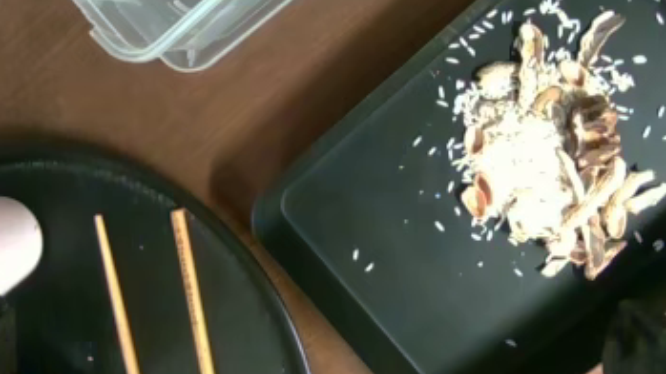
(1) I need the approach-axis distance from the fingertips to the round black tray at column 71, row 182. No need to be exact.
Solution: 27 centimetres.
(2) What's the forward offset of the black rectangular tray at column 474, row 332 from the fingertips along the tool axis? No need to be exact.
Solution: 21 centimetres.
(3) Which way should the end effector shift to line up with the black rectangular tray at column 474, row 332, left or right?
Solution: Right.
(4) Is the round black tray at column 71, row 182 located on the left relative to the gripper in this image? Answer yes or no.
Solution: Yes.
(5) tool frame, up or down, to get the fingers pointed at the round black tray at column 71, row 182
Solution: Down.
